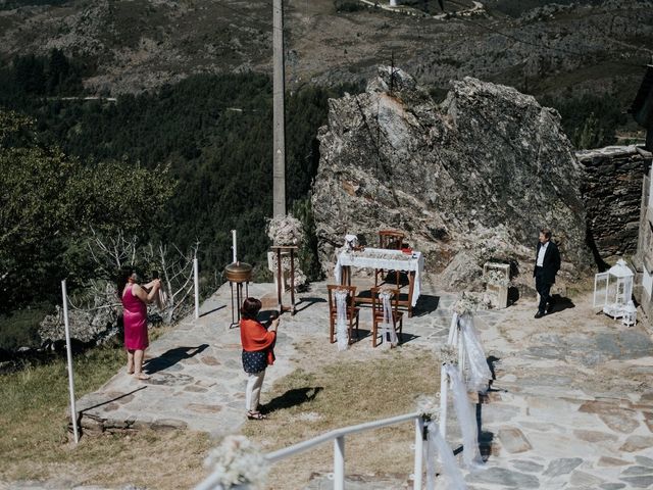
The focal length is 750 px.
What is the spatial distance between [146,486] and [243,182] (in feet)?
174

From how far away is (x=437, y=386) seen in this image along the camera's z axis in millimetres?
9914

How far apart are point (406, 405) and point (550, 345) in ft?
10.5

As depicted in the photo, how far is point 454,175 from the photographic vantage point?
16328 millimetres

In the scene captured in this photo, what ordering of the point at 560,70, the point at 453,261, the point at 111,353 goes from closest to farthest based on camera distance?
the point at 111,353
the point at 453,261
the point at 560,70

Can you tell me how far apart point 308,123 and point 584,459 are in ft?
169

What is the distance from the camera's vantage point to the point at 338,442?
187 inches

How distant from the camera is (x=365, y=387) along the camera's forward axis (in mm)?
9992

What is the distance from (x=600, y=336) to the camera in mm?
11742

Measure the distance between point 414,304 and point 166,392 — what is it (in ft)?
16.3

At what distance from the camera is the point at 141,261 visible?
2419 cm

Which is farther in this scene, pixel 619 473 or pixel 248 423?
pixel 248 423

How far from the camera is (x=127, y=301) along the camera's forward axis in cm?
984

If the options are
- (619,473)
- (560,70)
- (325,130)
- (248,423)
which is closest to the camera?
(619,473)

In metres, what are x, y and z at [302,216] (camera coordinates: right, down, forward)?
(-0.72, -0.84, 22.41)

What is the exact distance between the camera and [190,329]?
41.2ft

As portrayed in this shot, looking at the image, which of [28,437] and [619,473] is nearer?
[619,473]

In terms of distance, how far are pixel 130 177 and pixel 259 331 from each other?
10226 mm

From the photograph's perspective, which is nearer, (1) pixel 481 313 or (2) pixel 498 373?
(2) pixel 498 373

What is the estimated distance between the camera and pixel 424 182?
16.6 meters

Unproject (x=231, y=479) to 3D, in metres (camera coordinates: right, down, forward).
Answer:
(-0.45, 1.09, 3.51)

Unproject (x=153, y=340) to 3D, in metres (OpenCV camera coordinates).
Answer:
(-2.83, 1.56, 12.27)

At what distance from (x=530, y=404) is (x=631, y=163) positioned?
30.5 ft
